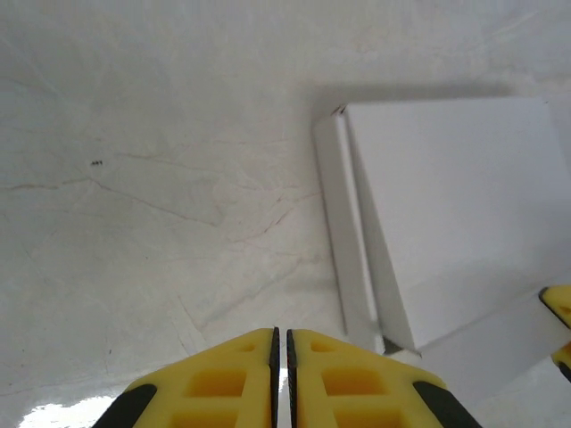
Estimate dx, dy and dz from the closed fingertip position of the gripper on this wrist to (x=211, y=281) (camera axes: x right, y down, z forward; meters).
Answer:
(-0.035, -0.002, 0.081)

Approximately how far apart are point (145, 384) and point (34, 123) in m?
0.13

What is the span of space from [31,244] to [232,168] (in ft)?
0.30

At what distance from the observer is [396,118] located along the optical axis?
19.1cm

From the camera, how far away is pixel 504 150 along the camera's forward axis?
22.6 centimetres

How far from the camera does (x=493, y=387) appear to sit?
0.18 meters

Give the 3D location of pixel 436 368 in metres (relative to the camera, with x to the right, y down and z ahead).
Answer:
(0.075, 0.073, 0.166)

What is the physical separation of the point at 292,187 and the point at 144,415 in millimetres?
150

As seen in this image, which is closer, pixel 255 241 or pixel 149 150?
pixel 149 150

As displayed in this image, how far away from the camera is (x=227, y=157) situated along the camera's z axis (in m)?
0.18

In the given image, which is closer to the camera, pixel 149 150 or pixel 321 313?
pixel 149 150

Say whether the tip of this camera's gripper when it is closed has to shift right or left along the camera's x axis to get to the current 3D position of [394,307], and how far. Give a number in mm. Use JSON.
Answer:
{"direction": "right", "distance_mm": 56}

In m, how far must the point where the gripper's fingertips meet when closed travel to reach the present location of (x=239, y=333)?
0.09

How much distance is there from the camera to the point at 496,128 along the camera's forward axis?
0.23 m

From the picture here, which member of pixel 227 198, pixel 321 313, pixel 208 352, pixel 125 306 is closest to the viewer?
pixel 208 352

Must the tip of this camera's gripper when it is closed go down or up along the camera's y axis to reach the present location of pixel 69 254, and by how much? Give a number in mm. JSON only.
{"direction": "up", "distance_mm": 19}

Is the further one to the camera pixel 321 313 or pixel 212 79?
pixel 321 313

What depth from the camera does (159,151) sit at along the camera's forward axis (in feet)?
0.53

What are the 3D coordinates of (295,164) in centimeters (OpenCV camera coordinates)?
(0.9, -2.8, 19.6)

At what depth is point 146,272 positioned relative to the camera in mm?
160

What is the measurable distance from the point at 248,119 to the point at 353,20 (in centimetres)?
10.0

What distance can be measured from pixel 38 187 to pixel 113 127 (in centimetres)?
3.9

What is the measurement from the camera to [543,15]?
316mm

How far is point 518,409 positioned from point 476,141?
9.47 inches

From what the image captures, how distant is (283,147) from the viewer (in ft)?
0.63

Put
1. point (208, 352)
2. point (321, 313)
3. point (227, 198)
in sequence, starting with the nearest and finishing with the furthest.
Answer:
1. point (208, 352)
2. point (227, 198)
3. point (321, 313)

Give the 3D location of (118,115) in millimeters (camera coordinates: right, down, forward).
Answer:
(-72, -44, 155)
